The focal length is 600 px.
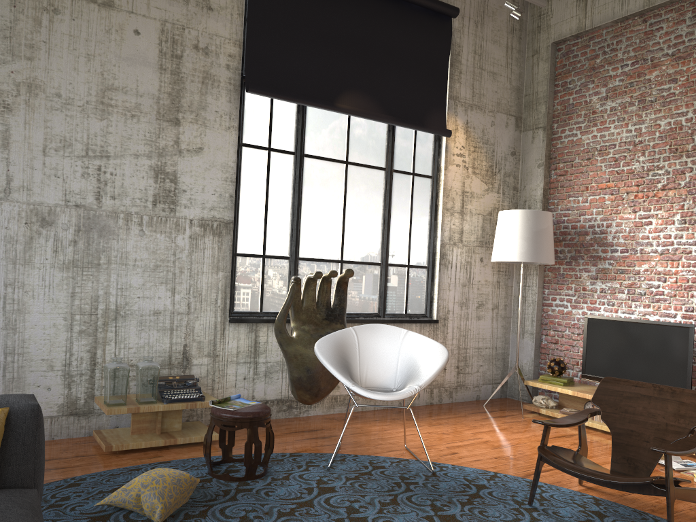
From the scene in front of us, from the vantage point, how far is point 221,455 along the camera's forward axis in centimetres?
462

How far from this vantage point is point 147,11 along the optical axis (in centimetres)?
506

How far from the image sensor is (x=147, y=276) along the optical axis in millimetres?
5136

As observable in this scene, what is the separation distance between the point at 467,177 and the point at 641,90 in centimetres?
200

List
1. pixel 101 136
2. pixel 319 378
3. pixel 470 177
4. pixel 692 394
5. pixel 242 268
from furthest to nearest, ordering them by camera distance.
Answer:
pixel 470 177 > pixel 242 268 > pixel 319 378 > pixel 101 136 > pixel 692 394

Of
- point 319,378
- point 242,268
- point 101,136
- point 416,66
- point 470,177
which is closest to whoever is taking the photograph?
point 101,136

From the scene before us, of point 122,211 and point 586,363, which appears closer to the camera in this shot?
point 122,211

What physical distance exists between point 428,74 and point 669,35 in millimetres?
2446

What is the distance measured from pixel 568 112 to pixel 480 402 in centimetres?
358

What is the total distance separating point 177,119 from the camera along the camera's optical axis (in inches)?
206

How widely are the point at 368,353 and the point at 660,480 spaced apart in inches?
91.5

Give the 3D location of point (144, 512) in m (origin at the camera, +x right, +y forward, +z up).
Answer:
(-1.15, 3.39, -1.31)

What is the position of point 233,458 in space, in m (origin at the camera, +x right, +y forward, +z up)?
(-0.84, 4.44, -1.31)

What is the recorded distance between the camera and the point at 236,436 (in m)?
5.18

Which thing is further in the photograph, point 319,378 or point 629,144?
point 629,144

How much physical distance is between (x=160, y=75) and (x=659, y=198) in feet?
16.3

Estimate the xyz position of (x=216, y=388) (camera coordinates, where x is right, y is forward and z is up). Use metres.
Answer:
(-1.20, 5.51, -0.99)

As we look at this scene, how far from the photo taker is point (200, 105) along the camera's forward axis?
210 inches

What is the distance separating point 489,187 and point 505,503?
169 inches

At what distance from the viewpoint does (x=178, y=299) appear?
17.3 ft

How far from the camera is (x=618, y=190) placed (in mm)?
6521

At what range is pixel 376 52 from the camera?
20.7ft

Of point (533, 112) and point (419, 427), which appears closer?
point (419, 427)
